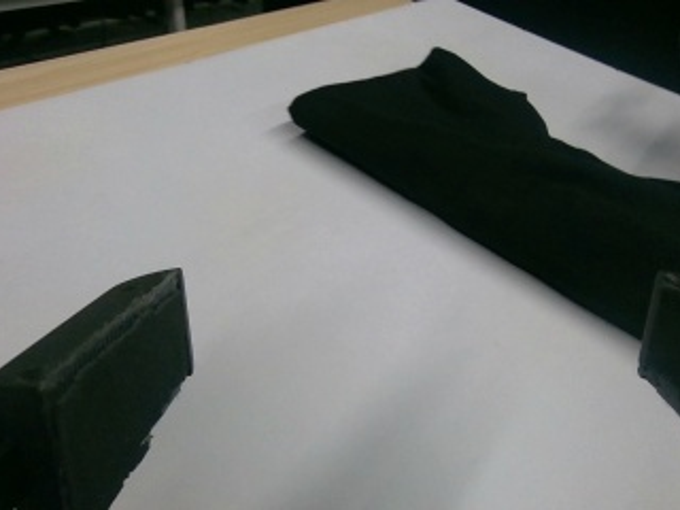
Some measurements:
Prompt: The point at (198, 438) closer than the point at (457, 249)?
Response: Yes

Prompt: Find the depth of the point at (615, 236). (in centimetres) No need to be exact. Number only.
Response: 27

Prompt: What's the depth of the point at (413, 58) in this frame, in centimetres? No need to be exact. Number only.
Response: 46

